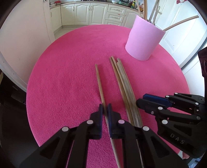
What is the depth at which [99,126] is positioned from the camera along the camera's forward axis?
77mm

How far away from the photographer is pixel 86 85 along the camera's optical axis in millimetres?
149

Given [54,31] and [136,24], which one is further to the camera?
[54,31]

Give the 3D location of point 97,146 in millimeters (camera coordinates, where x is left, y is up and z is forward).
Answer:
(10, -98, 102)

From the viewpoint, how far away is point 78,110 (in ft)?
0.415

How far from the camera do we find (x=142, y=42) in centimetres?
15.8

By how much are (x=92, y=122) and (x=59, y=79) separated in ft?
0.382

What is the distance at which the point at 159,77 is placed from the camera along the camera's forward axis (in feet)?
0.618

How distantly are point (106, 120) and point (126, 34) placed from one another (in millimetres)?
334

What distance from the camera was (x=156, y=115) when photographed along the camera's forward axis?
0.090 metres

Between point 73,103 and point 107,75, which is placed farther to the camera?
point 107,75

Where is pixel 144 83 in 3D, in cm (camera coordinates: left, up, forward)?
(-9.5, 0.7, 17.1)

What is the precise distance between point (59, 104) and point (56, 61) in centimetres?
10.9

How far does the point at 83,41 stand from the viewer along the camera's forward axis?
0.213 m

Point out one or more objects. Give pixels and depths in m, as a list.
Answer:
- single wooden stick (99,82): 0.153 m
- pink cloth-covered table (72,62): 0.170 m
- pink cylindrical holder (143,41): 0.154 m

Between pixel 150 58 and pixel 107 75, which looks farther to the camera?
pixel 150 58

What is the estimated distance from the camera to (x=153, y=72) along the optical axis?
193mm

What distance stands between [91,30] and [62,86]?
0.246m
